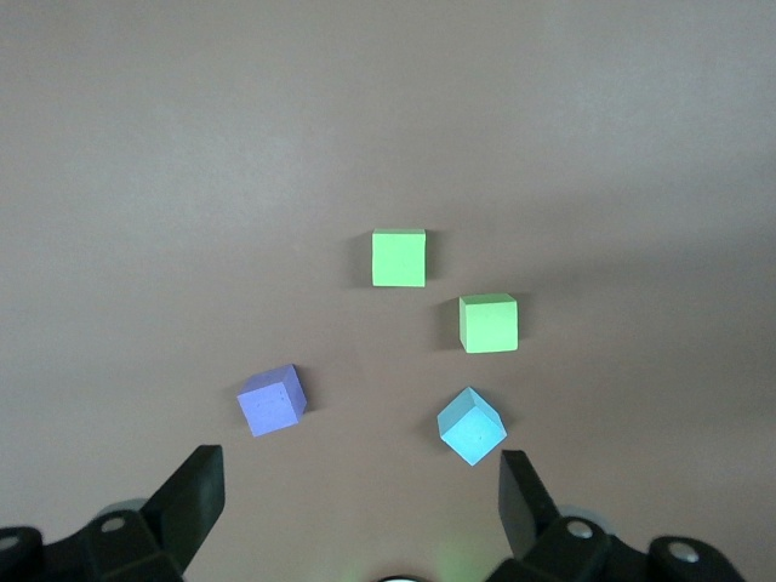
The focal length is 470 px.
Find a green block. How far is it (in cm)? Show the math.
Position in the image: (489, 315)
Opposite edges: (460, 323), (517, 323)
Span in the image = 517 − 460 = 57 px
Physical span ≈ 6.7 cm
Distance from the camera = focal length × physical span / span in the image = 470 × 6.7 / 57 = 55.2 cm
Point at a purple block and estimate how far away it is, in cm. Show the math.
Position in the image: (273, 400)
Opposite edges: (242, 410), (302, 390)
Span in the image = √((302 − 242)² + (410 − 390)²) = 63 px
Physical span ≈ 7.8 cm
Distance from the camera = focal length × physical span / span in the image = 470 × 7.8 / 63 = 58.2 cm
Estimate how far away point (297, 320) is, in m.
0.614
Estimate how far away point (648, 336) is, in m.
0.615
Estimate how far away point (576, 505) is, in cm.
67.0
